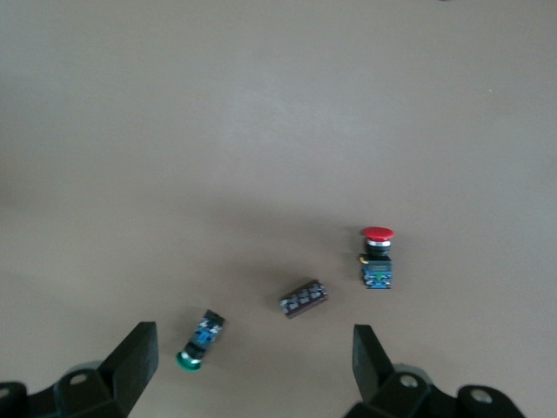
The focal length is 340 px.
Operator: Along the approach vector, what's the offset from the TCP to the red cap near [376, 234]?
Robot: 28.1 cm more.
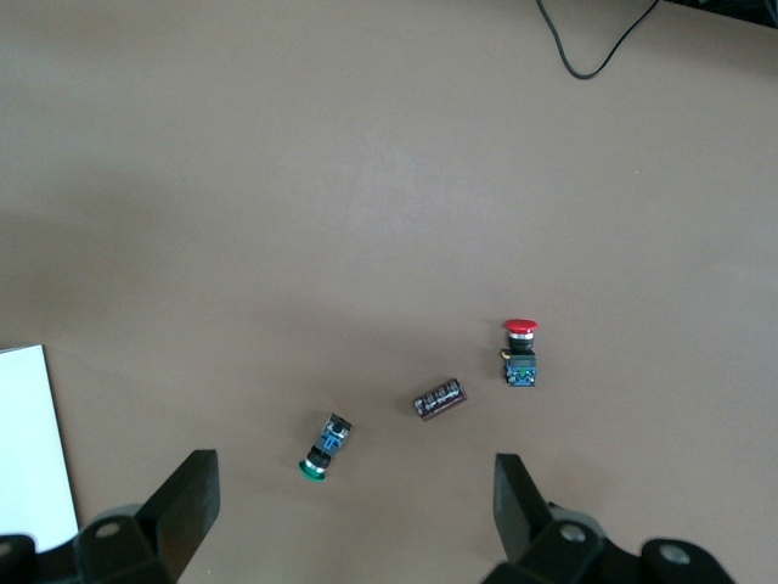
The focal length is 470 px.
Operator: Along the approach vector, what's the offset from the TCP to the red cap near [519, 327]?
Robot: 40.6 cm more.
